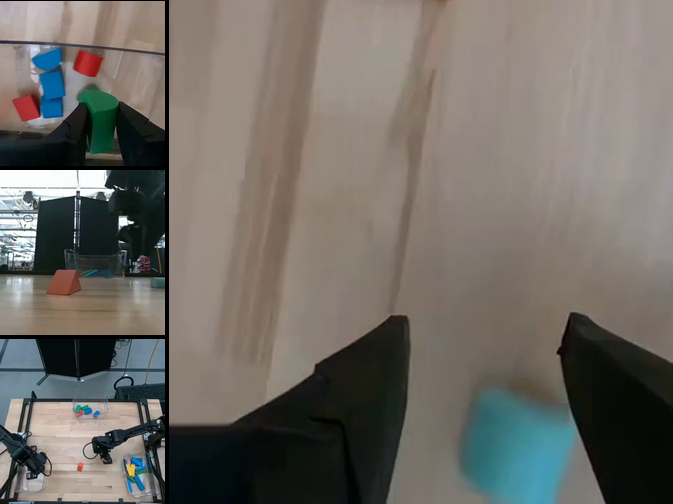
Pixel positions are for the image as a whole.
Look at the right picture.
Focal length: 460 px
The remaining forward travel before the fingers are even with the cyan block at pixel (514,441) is 0.018 m.
